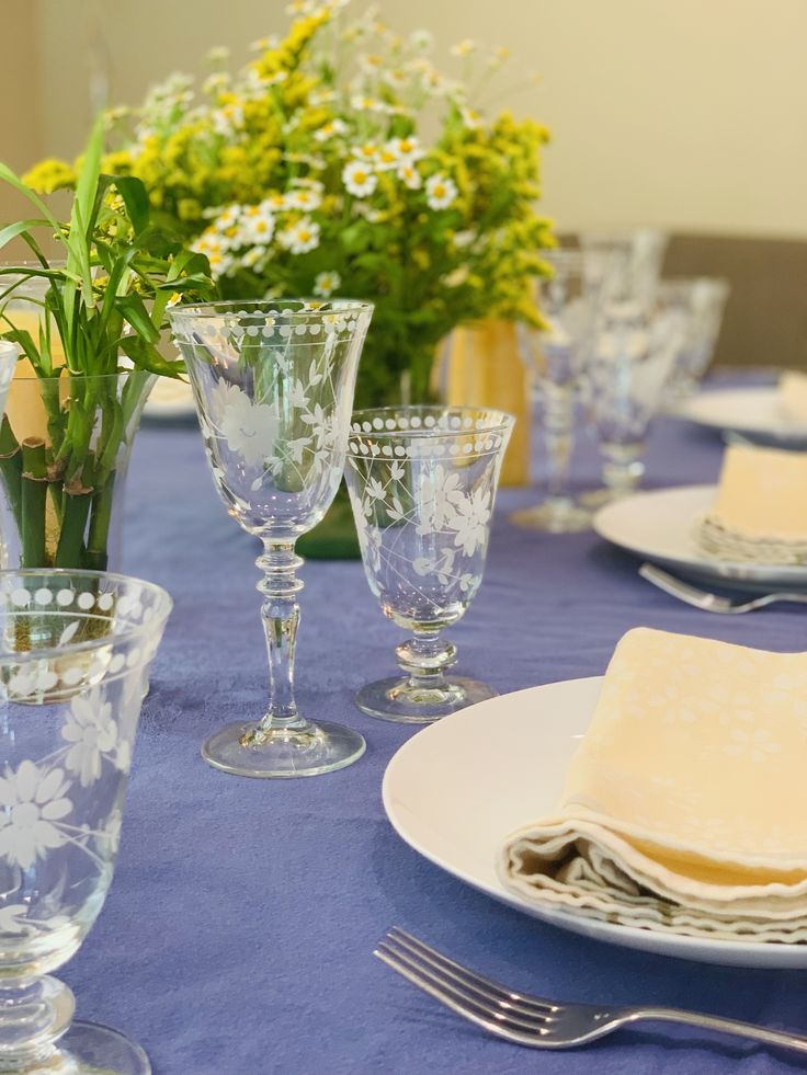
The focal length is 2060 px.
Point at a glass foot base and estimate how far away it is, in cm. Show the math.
Pixel: (283, 750)
Edges: (202, 752), (364, 747)
Size in pixels = √((364 - 202)² + (752 - 747)²) = 162 px
Real size ≈ 6.1 cm
Distance = focal length · real size / size in pixels = 2060 · 6.1 / 162 = 77.6 cm
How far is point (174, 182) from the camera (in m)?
1.069
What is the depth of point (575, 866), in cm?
61.3
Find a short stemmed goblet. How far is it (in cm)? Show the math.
Pixel: (276, 483)
Edges: (270, 302), (283, 776)
Size in pixels = √((283 - 270)² + (776 - 302)²) = 474 px
Real size ≈ 17.3 cm
Distance = focal length · real size / size in pixels = 2060 · 17.3 / 474 = 75.2 cm
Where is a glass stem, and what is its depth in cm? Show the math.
Pixel: (280, 639)
Edges: (277, 731), (280, 542)
Size in pixels = √((280 - 277)² + (731 - 542)²) = 189 px
Real size ≈ 7.2 cm
Distance = focal length · real size / size in pixels = 2060 · 7.2 / 189 = 78.5 cm
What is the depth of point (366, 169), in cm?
101.3
